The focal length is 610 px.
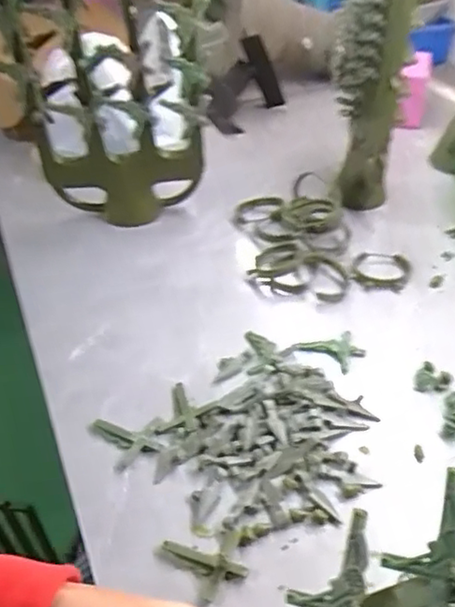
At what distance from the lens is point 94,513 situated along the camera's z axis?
507 mm

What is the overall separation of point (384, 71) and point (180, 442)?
463 millimetres

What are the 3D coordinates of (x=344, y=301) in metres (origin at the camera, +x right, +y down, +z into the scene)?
(0.133, -0.002, 0.697)

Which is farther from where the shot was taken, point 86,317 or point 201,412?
point 86,317

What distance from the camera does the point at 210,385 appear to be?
602mm

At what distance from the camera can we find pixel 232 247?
0.79m

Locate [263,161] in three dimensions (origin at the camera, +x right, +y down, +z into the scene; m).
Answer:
(0.064, -0.245, 1.094)

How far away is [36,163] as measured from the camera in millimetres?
1011

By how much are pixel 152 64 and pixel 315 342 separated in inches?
14.80

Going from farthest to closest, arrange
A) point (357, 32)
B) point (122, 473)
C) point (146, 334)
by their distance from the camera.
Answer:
1. point (357, 32)
2. point (146, 334)
3. point (122, 473)

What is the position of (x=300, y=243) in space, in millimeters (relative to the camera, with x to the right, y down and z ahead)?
(91, -74, 762)

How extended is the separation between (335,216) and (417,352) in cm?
23.0

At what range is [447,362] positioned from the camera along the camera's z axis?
620 millimetres

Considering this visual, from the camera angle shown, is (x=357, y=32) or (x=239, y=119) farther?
(x=239, y=119)

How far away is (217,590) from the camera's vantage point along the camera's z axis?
0.44 m

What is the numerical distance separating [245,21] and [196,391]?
73.0 centimetres

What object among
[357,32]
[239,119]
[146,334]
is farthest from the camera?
[239,119]

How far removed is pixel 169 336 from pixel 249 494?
0.22 metres

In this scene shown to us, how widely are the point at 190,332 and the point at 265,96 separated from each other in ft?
2.11

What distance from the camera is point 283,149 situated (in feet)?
3.60

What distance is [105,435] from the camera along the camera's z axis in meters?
0.56

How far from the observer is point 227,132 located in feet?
3.52

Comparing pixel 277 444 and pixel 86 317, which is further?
pixel 86 317
